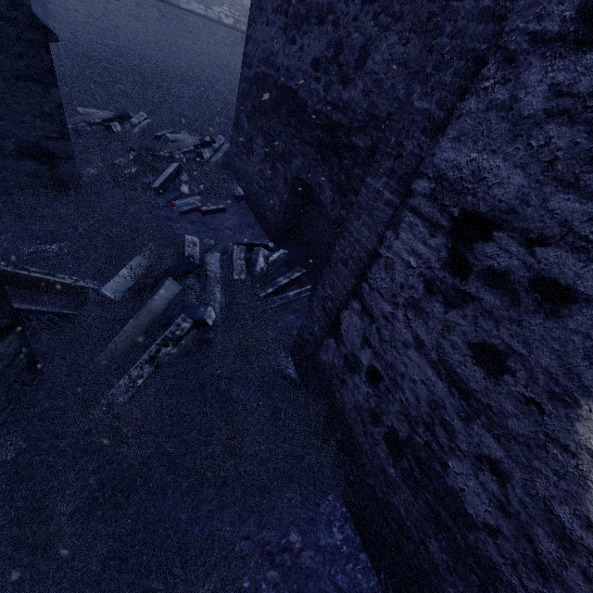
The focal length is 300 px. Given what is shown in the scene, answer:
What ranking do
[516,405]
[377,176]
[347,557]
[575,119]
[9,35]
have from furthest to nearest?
[9,35] > [347,557] > [377,176] > [516,405] > [575,119]

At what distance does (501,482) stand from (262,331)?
2.38m

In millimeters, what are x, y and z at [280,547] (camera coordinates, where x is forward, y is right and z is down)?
(2291, -125, 1937)

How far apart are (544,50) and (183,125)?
8.84 m

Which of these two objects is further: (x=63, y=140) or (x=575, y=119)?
(x=63, y=140)

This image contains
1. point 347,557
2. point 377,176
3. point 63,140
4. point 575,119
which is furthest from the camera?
point 63,140

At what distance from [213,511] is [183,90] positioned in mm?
15169

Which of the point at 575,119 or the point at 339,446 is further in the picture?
the point at 339,446

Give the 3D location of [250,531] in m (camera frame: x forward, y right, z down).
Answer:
(2.31, -0.36, 1.83)

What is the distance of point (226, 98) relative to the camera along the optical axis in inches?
519

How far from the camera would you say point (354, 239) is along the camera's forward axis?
7.85ft

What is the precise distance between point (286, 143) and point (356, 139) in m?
1.79

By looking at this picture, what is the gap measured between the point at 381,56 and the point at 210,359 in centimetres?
347

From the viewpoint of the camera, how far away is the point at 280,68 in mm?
4797

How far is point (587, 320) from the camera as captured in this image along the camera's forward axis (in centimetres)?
117

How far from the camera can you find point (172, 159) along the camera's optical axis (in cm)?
642

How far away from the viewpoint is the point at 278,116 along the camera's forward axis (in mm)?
4992

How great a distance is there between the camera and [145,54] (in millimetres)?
16062

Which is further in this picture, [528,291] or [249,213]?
[249,213]

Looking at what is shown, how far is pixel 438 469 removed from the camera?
1.79 m

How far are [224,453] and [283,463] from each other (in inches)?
20.3

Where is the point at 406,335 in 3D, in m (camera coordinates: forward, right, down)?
(1.97, 0.73, 0.26)

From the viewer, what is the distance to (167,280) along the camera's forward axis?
3197 mm
